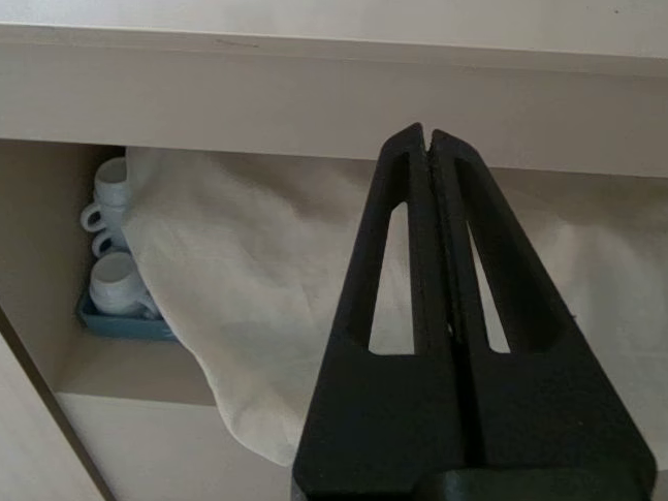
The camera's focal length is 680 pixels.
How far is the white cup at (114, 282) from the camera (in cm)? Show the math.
Physical span ~ 7.8 cm
Opposite edges: (102, 258), (130, 315)
Span in the image = sqrt((130 - 102)**2 + (315 - 258)**2) = 64 px
Depth = focal length * physical span / span in the image = 680 * 7.8 / 64 = 82.9 cm
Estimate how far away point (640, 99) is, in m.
0.436
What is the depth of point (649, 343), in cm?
72.9
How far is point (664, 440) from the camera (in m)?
0.731
